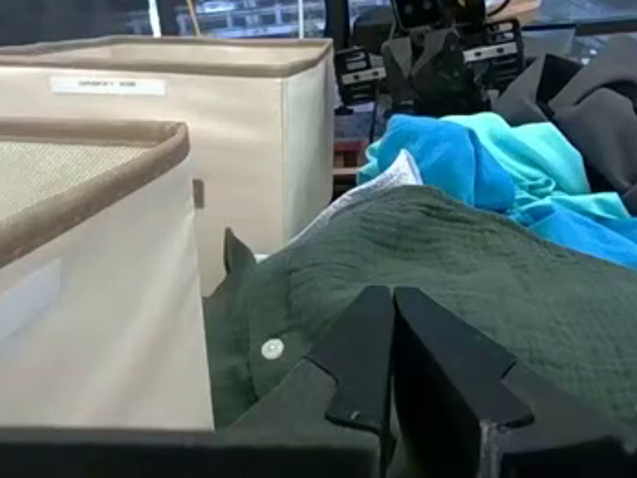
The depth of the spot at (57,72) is 48 cm.
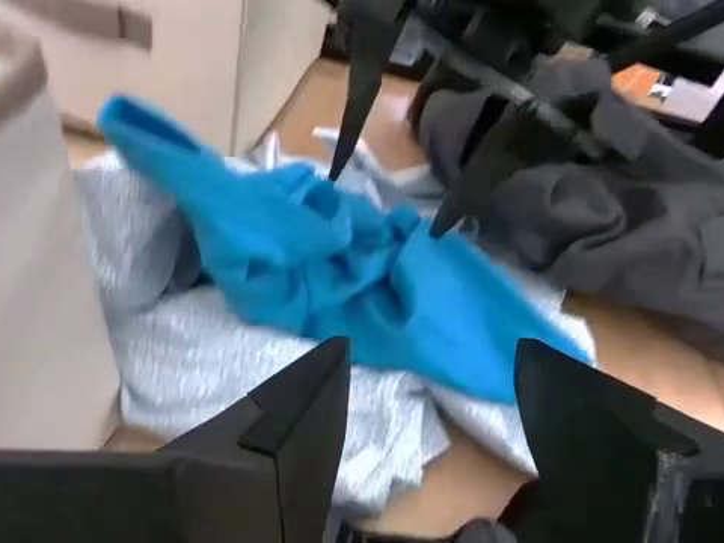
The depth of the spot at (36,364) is 17 cm.
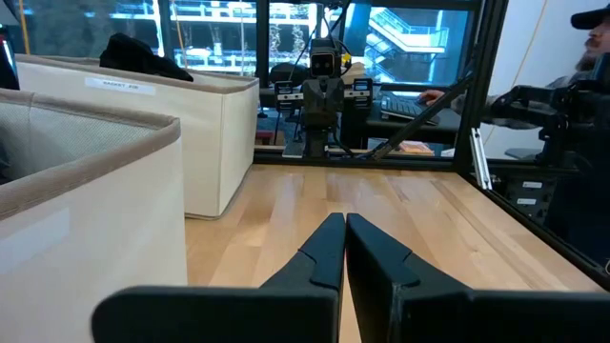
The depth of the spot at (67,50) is 283 cm.
